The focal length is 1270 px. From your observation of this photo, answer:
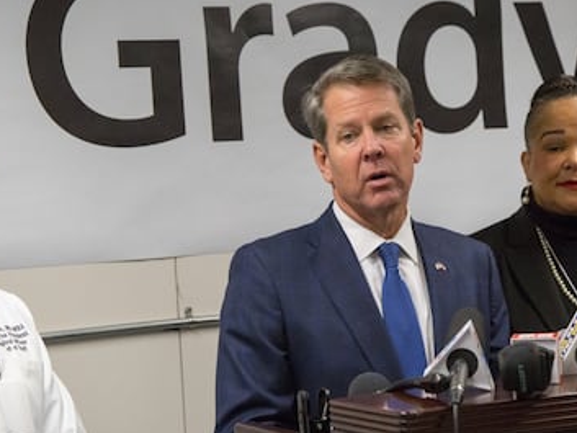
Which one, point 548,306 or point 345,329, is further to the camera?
point 548,306

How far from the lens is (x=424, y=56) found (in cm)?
402

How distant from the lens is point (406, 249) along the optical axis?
2.76 metres

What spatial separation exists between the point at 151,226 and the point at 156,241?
4 cm

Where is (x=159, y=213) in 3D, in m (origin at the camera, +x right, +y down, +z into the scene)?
(-0.37, -0.01, 3.61)

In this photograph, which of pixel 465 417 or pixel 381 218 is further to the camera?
pixel 381 218

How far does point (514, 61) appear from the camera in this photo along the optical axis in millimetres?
4133

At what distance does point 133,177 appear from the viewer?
11.7 ft

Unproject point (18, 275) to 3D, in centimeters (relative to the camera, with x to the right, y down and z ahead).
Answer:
(-73, 16, 341)

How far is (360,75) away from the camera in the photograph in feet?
9.11

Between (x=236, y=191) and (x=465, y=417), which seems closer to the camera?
(x=465, y=417)

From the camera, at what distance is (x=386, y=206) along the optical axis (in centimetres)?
271

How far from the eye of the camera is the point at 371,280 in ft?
8.89

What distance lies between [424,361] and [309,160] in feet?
4.39

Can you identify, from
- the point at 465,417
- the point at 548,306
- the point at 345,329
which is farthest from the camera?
the point at 548,306

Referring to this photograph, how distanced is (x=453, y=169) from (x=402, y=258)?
4.43 ft

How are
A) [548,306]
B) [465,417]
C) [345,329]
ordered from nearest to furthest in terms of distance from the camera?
[465,417], [345,329], [548,306]

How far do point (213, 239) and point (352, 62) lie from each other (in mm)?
1030

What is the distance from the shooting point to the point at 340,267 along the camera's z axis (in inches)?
105

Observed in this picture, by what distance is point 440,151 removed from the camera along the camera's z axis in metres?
4.05

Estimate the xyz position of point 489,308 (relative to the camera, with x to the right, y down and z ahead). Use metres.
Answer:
(0.45, 0.20, 2.83)

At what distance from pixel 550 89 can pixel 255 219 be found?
0.92m

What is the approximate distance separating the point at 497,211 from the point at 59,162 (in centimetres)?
146
